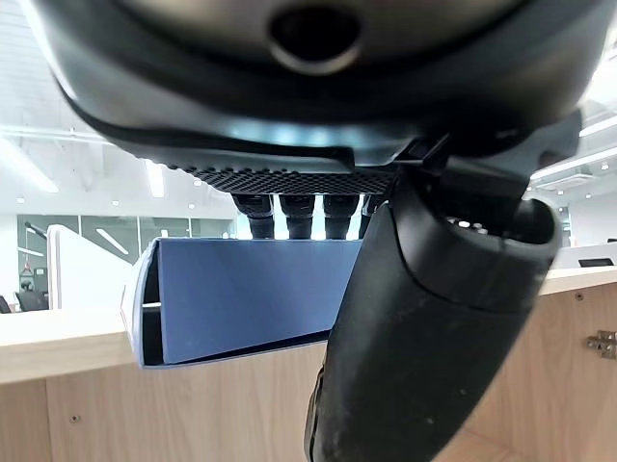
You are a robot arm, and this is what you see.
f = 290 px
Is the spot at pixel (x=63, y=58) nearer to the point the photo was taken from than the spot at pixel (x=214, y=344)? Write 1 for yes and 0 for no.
1
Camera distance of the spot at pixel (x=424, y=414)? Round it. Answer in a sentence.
The spot at pixel (x=424, y=414) lies at roughly 7 centimetres from the camera.
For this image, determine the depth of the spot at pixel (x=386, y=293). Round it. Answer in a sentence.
Relative to the camera, the spot at pixel (x=386, y=293) sits at a depth of 6 centimetres.
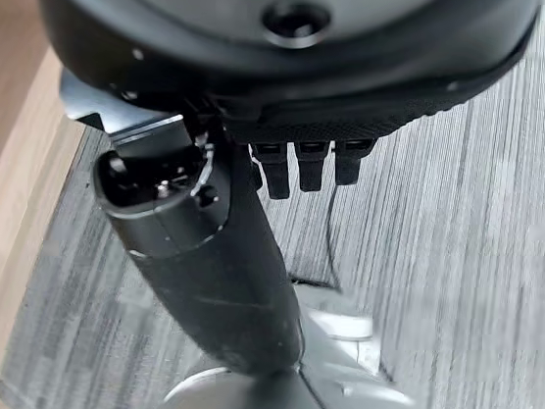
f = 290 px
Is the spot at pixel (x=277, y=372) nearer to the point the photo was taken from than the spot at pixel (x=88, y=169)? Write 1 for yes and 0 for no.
1
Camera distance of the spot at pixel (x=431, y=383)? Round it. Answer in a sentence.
The spot at pixel (x=431, y=383) lies at roughly 51 centimetres from the camera.
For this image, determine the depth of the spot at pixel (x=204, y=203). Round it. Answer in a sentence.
Relative to the camera, the spot at pixel (x=204, y=203) sits at a depth of 7 centimetres.
